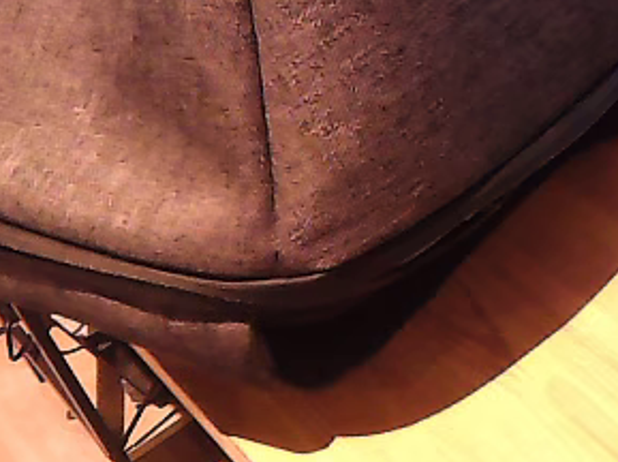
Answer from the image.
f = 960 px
the surface at (112, 300) camera range (cm): 31.5
the surface at (251, 274) z distance from camera (cm): 28.7
measured distance the surface at (251, 274) to the surface at (398, 82) (cm): 7.1
sensor-to-surface at (204, 390) distance (cm): 36.2
distance from camera to the surface at (398, 82) (cm): 28.8
